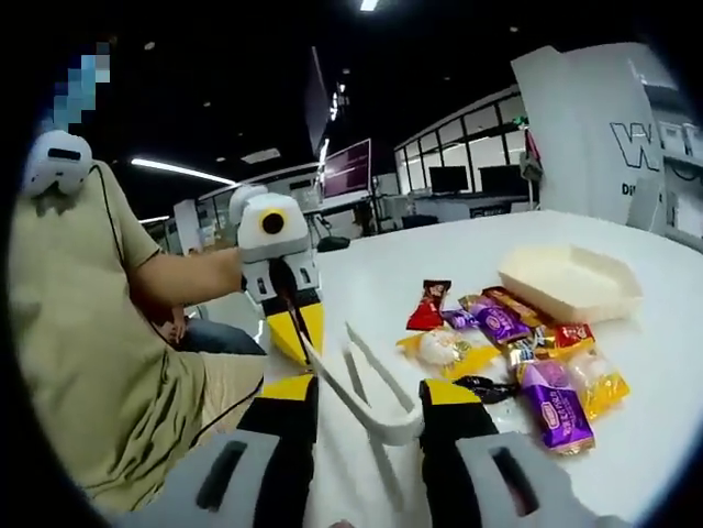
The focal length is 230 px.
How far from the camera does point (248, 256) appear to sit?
22.2 centimetres

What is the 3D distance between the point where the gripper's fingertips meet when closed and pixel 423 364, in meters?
0.064

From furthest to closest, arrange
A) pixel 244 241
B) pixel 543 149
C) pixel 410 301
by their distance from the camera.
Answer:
1. pixel 543 149
2. pixel 410 301
3. pixel 244 241

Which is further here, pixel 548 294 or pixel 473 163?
pixel 473 163

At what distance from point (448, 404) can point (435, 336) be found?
4.18 inches

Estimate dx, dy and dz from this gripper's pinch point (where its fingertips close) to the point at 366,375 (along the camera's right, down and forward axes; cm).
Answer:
(-0.9, 2.5, 4.8)

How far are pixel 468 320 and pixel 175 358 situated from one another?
420 mm

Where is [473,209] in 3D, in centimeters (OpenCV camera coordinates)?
(109.1, -66.4, 204.8)

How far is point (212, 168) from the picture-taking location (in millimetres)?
3789

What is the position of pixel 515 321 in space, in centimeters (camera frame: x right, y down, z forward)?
(13.8, 4.1, 17.5)

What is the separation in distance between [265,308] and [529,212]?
1112mm

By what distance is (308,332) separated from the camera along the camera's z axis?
179mm

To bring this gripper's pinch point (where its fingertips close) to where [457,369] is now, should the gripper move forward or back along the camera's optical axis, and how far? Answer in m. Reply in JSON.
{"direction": "forward", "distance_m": 0.019}

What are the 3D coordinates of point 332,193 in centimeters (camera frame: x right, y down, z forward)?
(-15.1, -39.8, 104.8)

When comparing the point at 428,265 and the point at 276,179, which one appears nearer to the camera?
the point at 428,265

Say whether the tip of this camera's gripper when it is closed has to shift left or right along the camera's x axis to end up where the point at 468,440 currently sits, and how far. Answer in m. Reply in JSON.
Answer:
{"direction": "right", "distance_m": 0.021}

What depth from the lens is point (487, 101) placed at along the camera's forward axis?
2.664 metres

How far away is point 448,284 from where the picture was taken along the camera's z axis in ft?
0.917

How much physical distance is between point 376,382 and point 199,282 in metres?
0.273

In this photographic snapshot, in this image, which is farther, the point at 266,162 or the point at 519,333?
the point at 266,162

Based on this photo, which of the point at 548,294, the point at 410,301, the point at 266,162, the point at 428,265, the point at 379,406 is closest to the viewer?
the point at 379,406

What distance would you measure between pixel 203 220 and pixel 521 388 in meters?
6.069

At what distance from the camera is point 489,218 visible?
2.555 ft

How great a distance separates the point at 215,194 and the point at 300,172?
2.121 meters

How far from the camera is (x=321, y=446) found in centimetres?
11.6

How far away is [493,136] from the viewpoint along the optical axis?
9.629 ft

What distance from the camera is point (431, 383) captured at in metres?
0.100
